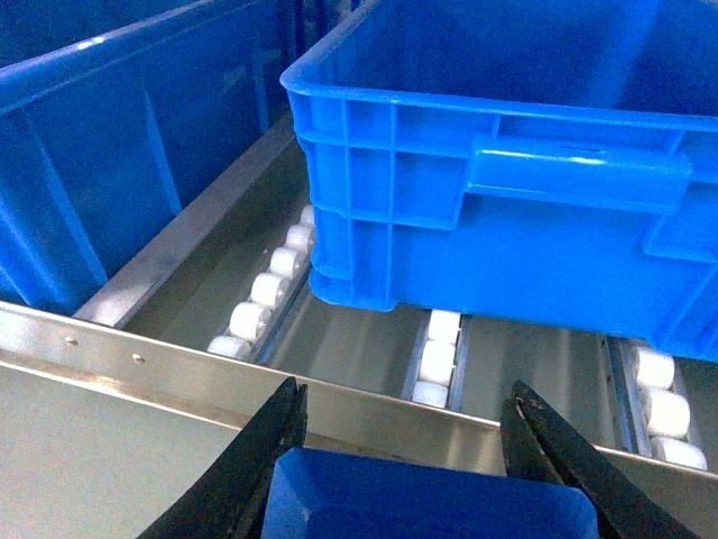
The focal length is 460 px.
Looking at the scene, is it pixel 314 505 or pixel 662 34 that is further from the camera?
pixel 662 34

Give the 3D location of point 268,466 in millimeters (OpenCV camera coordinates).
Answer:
(-16, 30, 73)

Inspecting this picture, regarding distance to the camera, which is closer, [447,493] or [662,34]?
[447,493]

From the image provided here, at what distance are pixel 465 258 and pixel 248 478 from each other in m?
0.242

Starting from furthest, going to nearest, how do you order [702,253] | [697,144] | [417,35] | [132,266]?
[417,35] → [132,266] → [702,253] → [697,144]

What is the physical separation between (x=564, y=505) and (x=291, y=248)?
36.6 centimetres

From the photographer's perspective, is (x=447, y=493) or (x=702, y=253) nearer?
(x=447, y=493)

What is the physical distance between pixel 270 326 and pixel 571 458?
296mm

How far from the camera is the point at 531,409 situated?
0.087 metres

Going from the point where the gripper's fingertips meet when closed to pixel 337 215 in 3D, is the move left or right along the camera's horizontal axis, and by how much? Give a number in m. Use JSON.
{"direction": "left", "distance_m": 0.028}

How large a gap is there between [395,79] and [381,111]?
0.354 m

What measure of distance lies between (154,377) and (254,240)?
0.527 feet

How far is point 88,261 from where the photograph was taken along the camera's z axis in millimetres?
331

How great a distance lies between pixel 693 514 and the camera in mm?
250

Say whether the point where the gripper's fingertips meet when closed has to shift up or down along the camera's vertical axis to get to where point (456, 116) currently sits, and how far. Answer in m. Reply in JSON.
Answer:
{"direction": "up", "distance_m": 0.104}

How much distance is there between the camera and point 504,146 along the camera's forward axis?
0.224 meters

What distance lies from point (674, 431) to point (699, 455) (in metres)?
0.021

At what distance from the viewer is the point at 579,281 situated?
0.934ft

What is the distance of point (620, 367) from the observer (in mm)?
320

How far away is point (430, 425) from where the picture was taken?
10.31 inches

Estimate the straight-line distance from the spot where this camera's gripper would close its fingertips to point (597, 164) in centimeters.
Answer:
17.1

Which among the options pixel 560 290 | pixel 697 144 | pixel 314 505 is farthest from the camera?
pixel 560 290

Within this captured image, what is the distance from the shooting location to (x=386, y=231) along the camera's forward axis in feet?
0.944

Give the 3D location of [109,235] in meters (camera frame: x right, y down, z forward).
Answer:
(-0.198, -0.034, 0.345)

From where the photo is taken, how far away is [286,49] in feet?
1.898

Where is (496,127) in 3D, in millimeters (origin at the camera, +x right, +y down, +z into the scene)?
(63, -75, 221)

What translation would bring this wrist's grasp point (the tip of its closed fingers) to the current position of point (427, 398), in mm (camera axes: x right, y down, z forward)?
(30, 54, 189)
